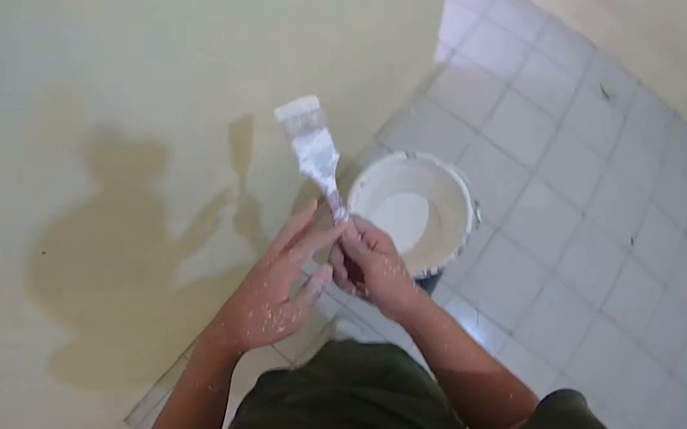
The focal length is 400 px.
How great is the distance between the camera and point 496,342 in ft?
4.68

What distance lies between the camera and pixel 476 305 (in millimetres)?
1462

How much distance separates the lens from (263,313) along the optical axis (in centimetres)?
37.1

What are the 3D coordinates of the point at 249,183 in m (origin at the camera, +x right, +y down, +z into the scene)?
(-0.243, -0.079, 0.998)

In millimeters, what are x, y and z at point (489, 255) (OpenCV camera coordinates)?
(595, 176, 1529)

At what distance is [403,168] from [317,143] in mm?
511

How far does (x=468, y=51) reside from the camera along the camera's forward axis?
67.05 inches

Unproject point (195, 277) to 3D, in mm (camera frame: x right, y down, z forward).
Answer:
(-389, 173, 989)

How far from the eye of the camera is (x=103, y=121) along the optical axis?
0.49 m

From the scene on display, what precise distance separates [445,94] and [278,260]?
151.9 cm

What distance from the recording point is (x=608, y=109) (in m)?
1.56

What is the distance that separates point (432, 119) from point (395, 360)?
1.30 m

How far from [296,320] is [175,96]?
45.3cm

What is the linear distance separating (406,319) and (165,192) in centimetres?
50.5

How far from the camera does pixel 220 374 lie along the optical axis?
0.38 meters

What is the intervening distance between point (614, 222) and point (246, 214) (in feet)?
4.87

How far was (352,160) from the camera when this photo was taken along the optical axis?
1.58 metres

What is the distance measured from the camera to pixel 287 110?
0.48 m
